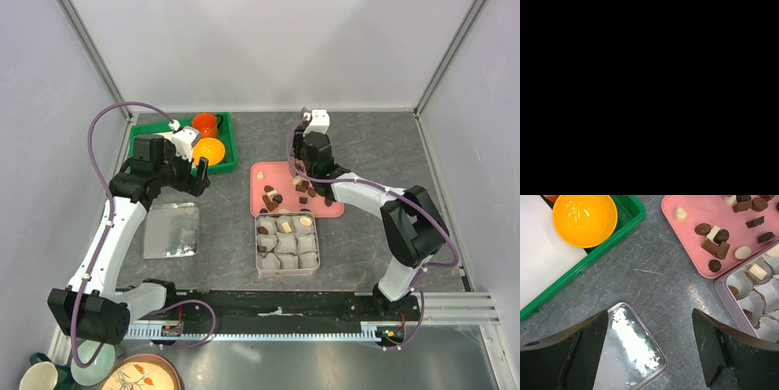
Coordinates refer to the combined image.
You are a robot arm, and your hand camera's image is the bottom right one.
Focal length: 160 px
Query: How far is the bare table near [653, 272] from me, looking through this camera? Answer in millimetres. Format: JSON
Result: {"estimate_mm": 365}
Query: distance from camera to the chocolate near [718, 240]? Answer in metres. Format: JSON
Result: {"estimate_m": 0.360}
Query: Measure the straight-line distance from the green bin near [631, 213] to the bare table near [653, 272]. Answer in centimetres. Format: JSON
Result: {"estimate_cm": 14.0}
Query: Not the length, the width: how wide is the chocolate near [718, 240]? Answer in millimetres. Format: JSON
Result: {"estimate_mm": 27}
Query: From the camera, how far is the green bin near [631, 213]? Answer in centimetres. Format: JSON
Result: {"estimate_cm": 35.1}
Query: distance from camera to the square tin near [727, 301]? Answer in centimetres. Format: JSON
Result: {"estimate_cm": 34.7}
